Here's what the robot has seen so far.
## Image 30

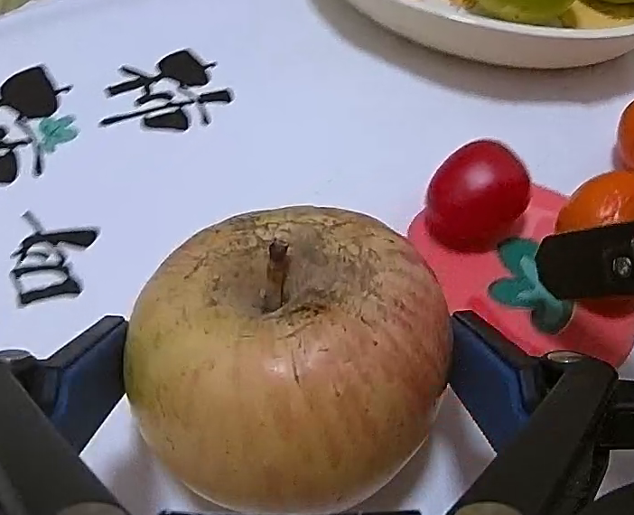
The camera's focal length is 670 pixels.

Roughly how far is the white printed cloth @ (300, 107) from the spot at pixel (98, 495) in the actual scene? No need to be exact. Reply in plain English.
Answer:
Approximately 20cm.
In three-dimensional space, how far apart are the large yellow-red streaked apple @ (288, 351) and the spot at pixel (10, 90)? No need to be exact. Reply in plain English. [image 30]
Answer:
approx 21cm
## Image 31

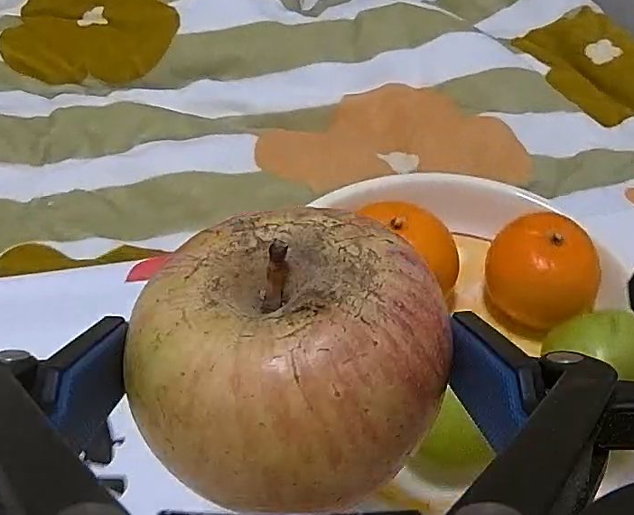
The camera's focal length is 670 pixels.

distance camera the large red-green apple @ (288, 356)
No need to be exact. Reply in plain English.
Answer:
11cm from the camera.
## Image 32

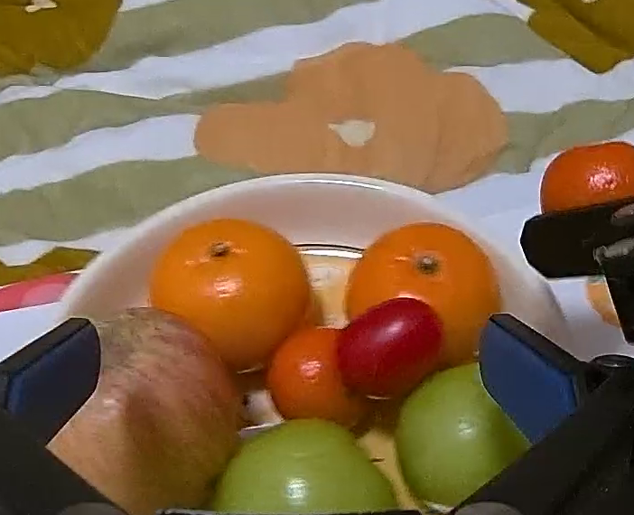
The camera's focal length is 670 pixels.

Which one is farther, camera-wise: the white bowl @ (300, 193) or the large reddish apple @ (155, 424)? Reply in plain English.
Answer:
I'd go with the white bowl.
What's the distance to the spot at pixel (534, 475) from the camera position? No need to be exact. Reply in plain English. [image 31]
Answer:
Approximately 7cm.
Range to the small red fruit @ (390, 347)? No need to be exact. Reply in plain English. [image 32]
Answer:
The small red fruit @ (390, 347) sits about 20cm away.
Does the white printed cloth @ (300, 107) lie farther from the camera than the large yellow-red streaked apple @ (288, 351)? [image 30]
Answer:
Yes.
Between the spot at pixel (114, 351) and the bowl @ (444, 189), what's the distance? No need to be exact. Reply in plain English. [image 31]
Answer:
That's roughly 25cm.
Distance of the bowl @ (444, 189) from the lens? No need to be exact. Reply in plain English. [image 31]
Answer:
I'd estimate 35cm.
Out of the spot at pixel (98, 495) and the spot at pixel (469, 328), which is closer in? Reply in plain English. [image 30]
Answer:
It looks like the spot at pixel (98, 495) is nearer.
